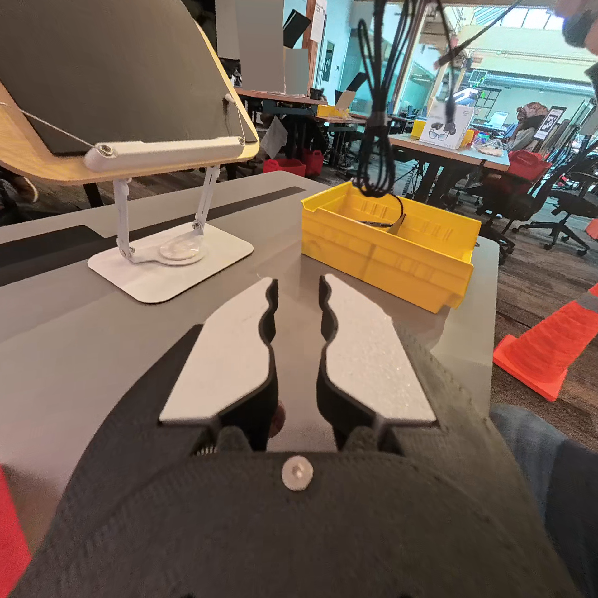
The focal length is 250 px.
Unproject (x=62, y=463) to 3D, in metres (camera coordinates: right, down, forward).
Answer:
(-0.185, 0.129, 0.197)

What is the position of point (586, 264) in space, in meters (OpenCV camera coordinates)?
(2.890, -0.342, 2.518)

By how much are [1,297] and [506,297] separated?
2.422m

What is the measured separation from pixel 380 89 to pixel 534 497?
1.307ft

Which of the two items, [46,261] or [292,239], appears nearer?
[46,261]

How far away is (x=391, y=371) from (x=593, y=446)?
63.68 inches

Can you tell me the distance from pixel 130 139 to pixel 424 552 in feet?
1.225

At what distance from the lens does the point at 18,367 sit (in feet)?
0.818

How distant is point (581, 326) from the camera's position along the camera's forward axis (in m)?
1.049

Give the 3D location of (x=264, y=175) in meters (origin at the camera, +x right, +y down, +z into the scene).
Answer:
(-0.121, -0.429, 0.872)

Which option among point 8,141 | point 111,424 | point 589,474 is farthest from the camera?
point 589,474

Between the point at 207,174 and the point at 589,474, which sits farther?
the point at 207,174

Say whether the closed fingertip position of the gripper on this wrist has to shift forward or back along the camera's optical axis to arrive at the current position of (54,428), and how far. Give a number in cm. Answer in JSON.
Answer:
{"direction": "forward", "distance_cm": 7.2}

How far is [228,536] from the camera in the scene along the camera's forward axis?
0.136ft

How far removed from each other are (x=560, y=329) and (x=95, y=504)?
62.57 inches

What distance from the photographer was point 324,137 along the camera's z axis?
3.332 m

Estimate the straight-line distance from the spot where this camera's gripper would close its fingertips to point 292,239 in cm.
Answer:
41.2

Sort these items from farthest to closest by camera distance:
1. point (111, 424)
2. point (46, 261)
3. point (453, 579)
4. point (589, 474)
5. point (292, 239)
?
1. point (292, 239)
2. point (46, 261)
3. point (589, 474)
4. point (111, 424)
5. point (453, 579)

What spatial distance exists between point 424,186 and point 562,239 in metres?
2.624

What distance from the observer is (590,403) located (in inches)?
47.15

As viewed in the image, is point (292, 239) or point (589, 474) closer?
point (589, 474)

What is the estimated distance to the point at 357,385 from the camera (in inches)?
2.78

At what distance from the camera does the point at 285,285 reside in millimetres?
412

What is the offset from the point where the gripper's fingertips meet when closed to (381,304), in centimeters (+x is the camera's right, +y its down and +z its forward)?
(13.4, 1.9, 26.5)

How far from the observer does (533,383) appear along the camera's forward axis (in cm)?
116.5

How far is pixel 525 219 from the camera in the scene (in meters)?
2.013

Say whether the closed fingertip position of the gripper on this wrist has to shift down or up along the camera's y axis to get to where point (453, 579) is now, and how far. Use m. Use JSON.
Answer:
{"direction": "down", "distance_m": 0.052}
